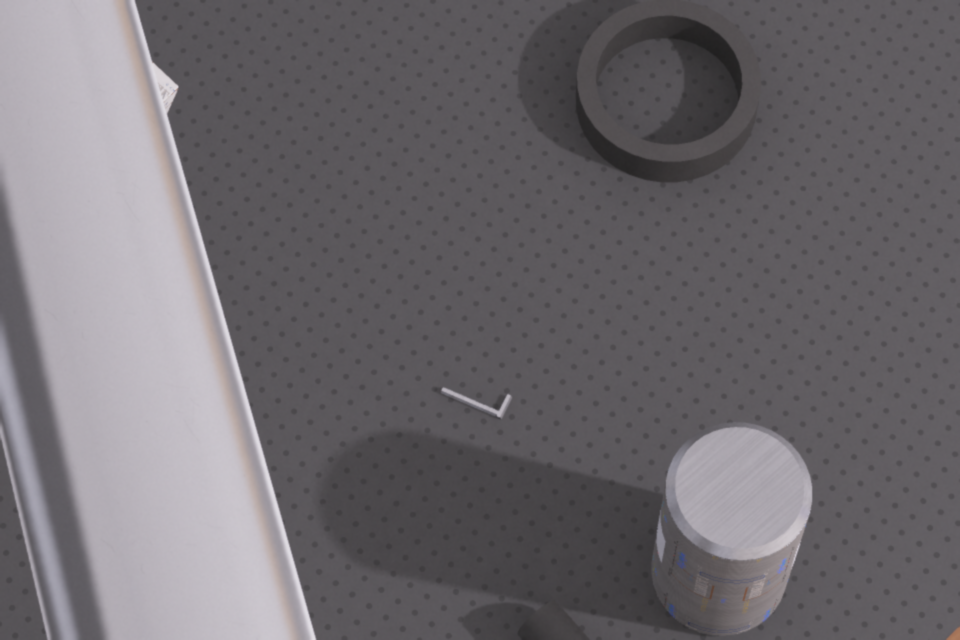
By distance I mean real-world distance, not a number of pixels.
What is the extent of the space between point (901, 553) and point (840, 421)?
0.244 ft

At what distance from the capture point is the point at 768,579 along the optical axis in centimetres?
127.3

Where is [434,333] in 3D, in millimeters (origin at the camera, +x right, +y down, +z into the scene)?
(-23, 7, 1408)

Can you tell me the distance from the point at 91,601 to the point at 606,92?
27.90 inches

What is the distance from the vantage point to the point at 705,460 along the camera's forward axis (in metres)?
1.25

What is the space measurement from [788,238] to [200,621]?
2.258 feet

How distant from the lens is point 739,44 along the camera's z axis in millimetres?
1447

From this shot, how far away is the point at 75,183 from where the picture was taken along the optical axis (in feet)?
2.86

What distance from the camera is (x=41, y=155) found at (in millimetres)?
879

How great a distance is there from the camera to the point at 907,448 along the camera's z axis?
1383 mm

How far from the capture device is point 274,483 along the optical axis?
1.38 m

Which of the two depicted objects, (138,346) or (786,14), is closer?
(138,346)

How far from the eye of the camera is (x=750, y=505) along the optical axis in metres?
1.24

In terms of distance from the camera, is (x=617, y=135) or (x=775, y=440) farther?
(x=617, y=135)

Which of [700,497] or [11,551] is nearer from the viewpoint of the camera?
[700,497]

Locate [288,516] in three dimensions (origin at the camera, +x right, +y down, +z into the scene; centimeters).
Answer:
(-9.4, 9.7, 136.9)

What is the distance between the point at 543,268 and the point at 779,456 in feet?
0.72
